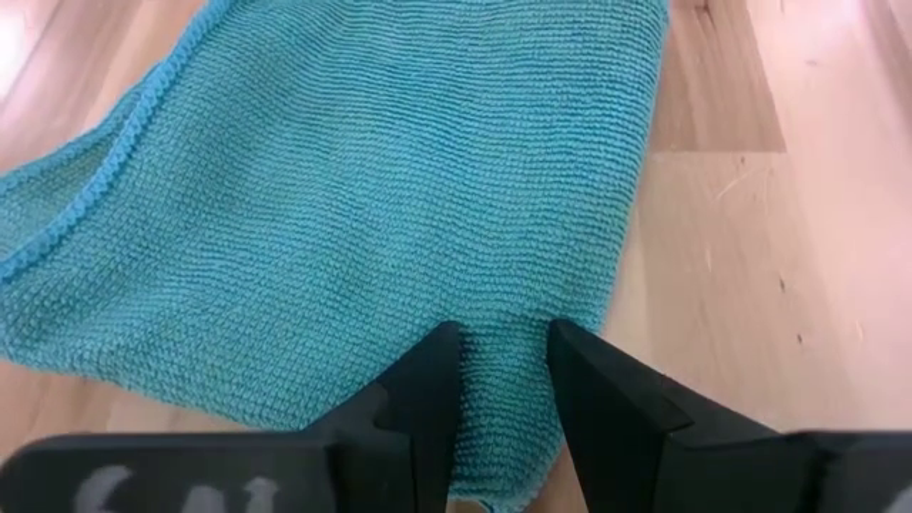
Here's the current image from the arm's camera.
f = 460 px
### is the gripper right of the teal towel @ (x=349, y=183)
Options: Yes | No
Yes

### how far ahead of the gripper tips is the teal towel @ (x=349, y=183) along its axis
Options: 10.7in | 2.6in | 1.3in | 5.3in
1.3in

